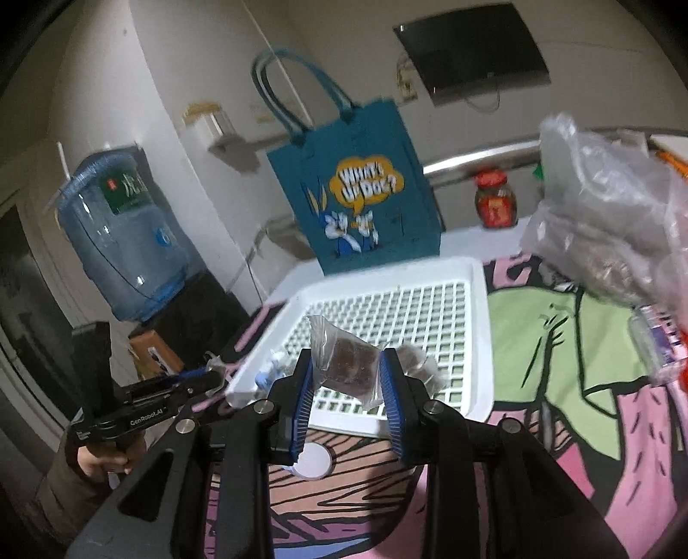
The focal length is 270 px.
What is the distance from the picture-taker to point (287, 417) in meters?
0.07

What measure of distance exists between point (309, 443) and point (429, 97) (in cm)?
159.6

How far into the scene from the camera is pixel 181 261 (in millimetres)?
539

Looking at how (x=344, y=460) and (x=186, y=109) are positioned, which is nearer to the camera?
(x=344, y=460)

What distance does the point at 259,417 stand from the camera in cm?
7.0

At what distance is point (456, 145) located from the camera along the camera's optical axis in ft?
4.11

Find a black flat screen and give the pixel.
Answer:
(473, 52)

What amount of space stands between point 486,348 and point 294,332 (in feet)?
0.96

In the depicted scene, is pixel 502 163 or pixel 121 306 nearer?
pixel 502 163

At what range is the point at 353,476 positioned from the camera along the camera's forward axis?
19.5cm

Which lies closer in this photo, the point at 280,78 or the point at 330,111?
the point at 280,78

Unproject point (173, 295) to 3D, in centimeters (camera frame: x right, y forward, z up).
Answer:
(-40.2, 52.2, -1.7)

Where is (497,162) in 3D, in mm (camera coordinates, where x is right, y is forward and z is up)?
(293, 410, 245)

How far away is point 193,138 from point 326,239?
16.58 inches

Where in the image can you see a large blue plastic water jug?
[125,241]

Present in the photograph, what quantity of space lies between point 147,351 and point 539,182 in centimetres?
86.7

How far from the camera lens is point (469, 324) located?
0.27 m

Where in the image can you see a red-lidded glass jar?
[496,199]

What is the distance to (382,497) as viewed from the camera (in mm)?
168

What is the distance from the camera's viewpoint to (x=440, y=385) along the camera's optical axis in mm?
221
